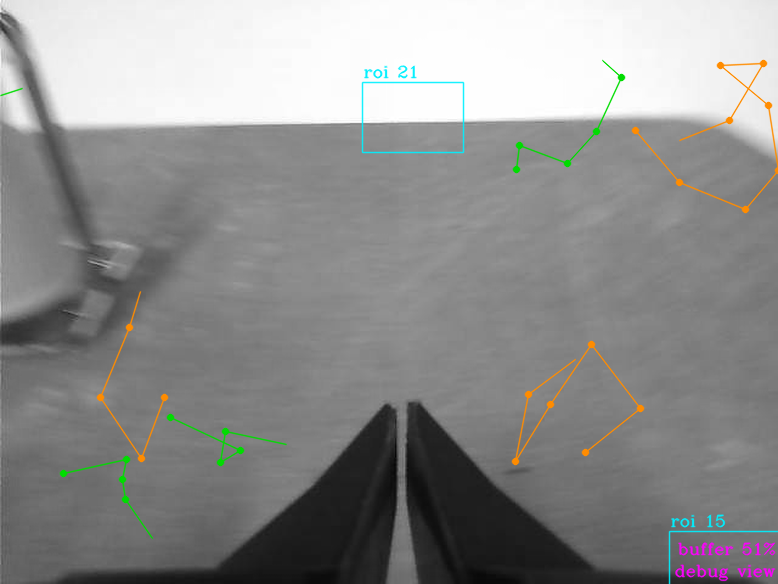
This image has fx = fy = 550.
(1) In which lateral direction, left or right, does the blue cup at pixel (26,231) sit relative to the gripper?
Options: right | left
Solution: left
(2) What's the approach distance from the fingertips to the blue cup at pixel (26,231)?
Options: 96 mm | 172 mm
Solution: 172 mm
